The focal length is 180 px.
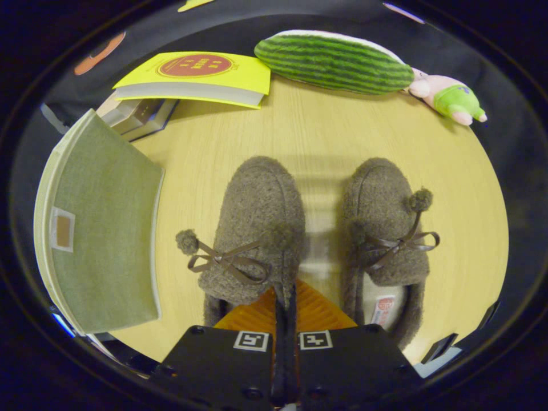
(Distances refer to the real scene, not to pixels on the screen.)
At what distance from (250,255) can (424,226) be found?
0.205 metres

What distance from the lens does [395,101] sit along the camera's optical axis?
25.3 centimetres

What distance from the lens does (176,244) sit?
0.691 feet

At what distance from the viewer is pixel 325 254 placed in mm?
177

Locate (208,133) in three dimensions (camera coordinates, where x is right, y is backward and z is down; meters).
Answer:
(-0.106, -0.258, -0.130)

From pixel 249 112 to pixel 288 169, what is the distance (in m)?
0.144

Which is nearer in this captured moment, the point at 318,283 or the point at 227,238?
the point at 227,238

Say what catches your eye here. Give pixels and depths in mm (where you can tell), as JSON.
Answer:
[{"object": "table", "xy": [313, 137], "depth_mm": 227}, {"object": "yellow book", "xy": [198, 77]}, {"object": "small plush toy", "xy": [449, 96]}, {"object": "striped watermelon cushion", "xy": [335, 60]}, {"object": "storage box", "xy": [101, 240]}]

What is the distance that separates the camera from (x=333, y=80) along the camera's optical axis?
225mm

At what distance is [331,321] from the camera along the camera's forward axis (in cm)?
7.8

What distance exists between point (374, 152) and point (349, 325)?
0.746 feet

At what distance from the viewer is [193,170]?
0.786 ft

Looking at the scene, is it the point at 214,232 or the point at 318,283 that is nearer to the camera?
the point at 318,283

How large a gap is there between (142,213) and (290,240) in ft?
0.657

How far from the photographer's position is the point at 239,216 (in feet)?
0.493

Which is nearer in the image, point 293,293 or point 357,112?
point 293,293

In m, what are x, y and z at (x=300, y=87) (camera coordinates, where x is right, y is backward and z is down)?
(0.046, -0.274, -0.258)

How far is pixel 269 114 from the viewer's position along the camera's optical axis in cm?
25.3
